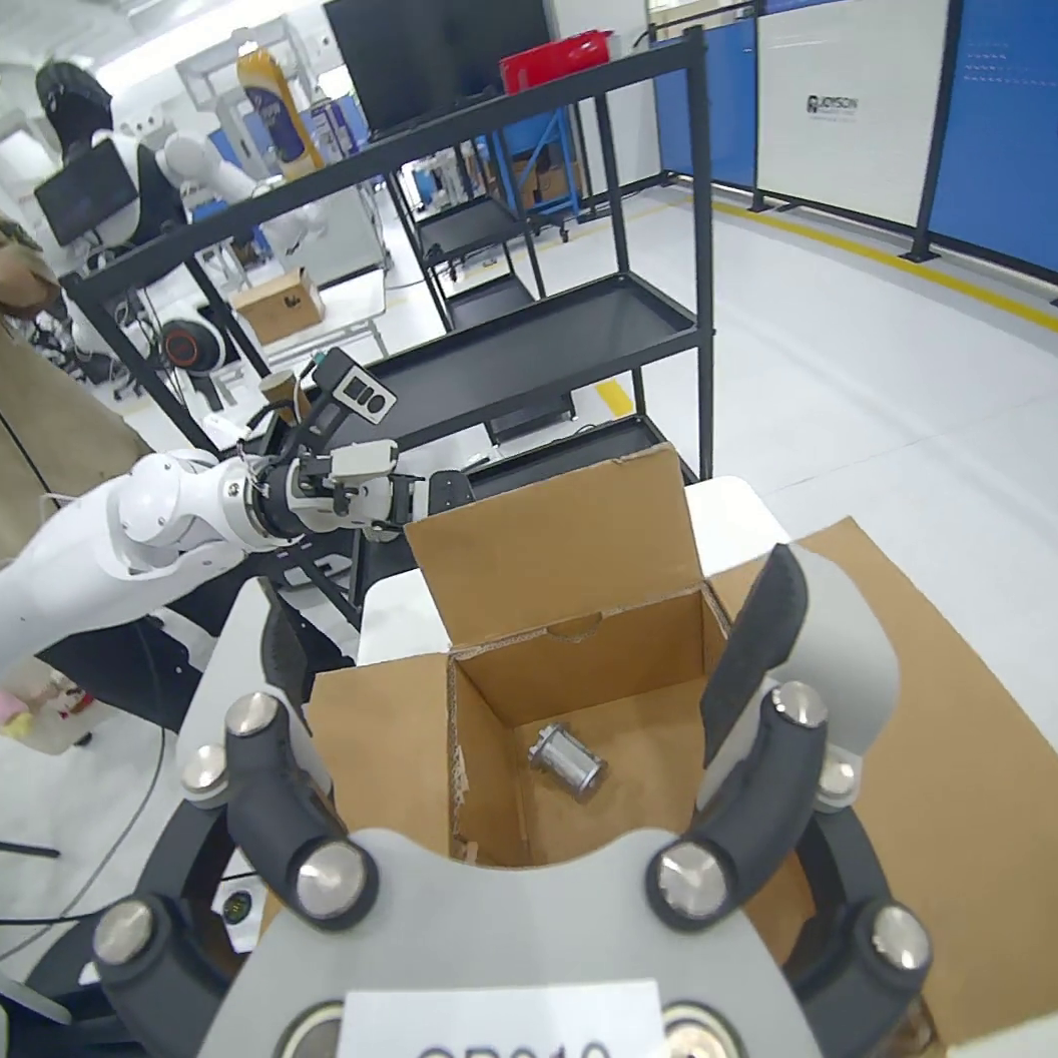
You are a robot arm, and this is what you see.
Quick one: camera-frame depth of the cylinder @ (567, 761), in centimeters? 44.4 cm.
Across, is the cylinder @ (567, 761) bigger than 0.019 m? Yes.
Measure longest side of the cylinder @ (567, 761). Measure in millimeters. 70 mm.
